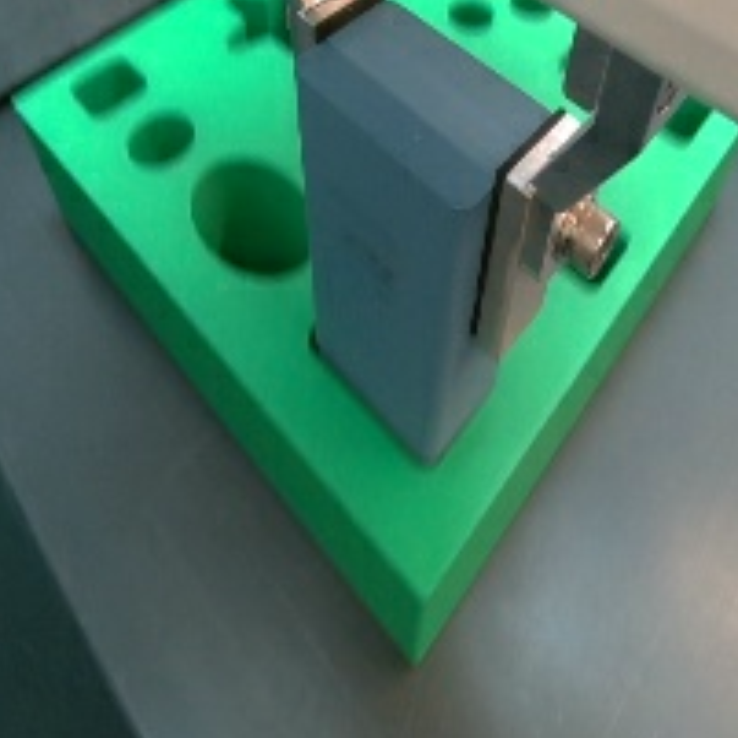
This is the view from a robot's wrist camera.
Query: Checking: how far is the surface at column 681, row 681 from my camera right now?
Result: 17.9 cm
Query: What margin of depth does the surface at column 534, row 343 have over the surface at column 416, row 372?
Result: 4.1 cm
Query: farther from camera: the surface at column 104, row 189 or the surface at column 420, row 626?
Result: The surface at column 104, row 189
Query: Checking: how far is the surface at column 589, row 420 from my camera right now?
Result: 22.2 cm
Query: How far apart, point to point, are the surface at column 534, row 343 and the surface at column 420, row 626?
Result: 7.3 cm
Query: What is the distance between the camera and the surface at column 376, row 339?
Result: 14.6 cm
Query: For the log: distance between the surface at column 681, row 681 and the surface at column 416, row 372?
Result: 12.1 cm
